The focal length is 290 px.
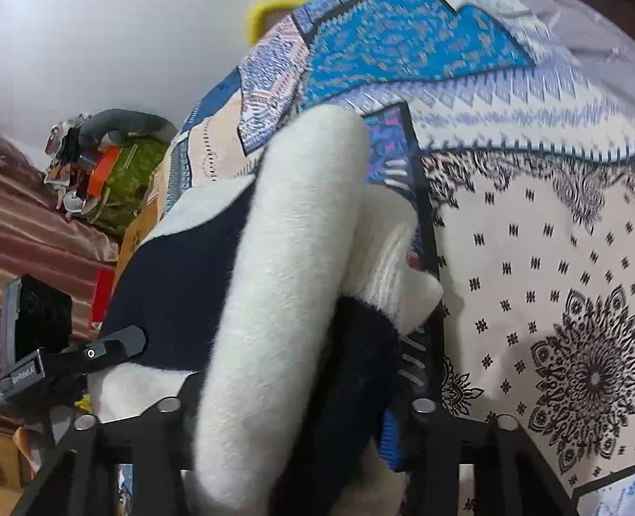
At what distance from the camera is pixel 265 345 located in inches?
2.76

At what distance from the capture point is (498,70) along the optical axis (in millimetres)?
187

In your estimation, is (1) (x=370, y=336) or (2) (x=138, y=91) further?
(2) (x=138, y=91)

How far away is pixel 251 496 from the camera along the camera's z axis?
2.34 inches

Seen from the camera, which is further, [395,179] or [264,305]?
[395,179]

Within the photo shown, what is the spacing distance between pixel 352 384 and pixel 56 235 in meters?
2.08

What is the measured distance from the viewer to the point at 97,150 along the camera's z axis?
3.937ft

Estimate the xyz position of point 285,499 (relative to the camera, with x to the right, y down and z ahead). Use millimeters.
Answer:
(-8, 73, 66)

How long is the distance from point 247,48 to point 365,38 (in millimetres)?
1099

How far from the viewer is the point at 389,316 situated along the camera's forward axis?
89 mm

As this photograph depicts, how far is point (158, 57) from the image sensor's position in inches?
40.47

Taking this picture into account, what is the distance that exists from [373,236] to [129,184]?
5.244 feet

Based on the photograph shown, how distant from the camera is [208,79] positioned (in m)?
1.21

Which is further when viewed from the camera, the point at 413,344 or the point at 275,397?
the point at 413,344

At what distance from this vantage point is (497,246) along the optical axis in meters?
0.14

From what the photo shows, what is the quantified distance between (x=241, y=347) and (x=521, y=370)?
14.2 cm

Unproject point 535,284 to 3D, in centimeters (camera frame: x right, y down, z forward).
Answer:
(12.2, 1.2, 13.0)
